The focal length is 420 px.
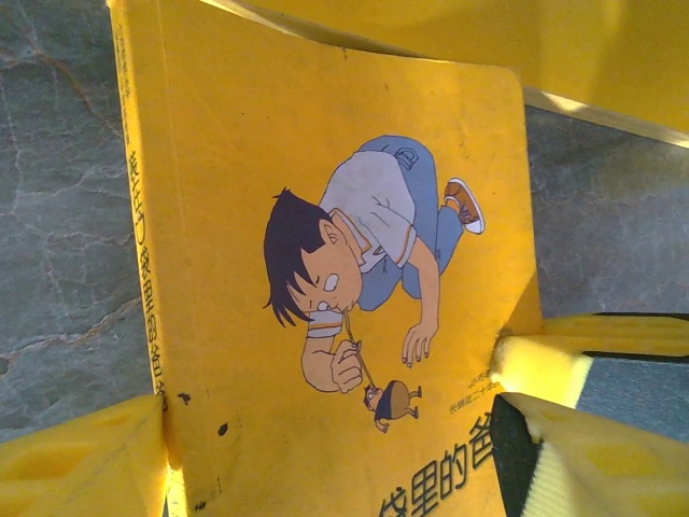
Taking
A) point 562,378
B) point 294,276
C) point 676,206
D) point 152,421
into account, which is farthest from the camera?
point 676,206

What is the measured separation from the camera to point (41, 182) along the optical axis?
109 millimetres

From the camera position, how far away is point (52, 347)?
10.8 cm

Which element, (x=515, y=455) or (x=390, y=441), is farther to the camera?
(x=390, y=441)

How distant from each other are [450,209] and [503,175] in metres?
0.03

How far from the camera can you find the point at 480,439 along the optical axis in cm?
15.2

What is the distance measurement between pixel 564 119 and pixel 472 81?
0.259ft

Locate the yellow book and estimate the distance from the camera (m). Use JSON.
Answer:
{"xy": [238, 108], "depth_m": 0.105}

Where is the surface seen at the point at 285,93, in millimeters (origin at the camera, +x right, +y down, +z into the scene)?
(-14, -45, 114)

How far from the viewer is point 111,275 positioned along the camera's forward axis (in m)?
0.12

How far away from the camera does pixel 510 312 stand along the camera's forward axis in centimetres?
16.0

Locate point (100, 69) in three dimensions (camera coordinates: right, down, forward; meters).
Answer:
(-0.066, -0.053, 0.116)

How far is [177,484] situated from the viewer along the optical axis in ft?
0.28

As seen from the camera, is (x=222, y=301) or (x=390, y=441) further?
(x=390, y=441)

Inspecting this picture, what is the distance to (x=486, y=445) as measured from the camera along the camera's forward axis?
0.506 ft

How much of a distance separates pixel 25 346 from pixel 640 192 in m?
0.28

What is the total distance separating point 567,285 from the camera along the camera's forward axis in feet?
0.66
